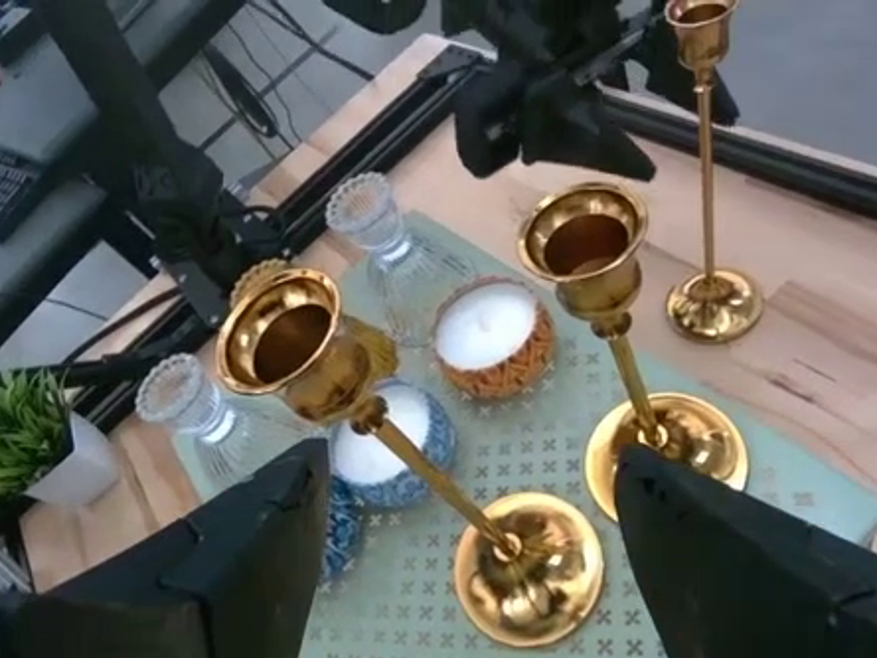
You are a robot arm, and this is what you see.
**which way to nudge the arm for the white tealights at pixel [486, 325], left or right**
right

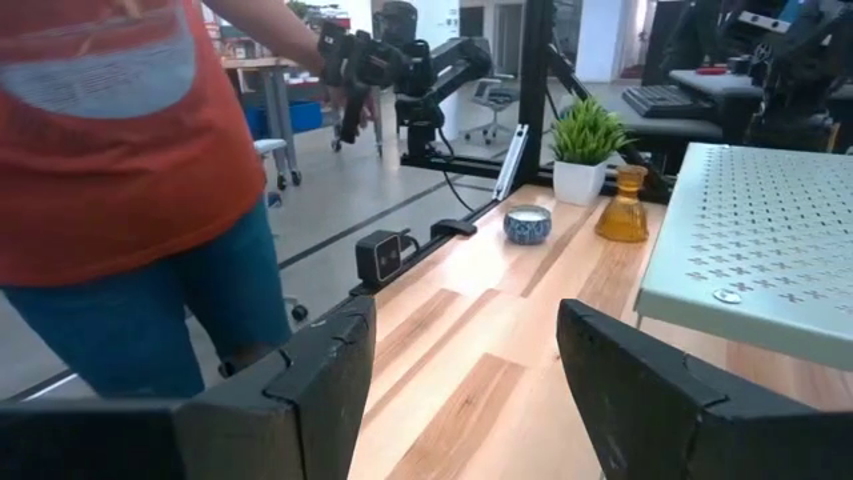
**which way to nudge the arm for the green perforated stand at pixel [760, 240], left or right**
right

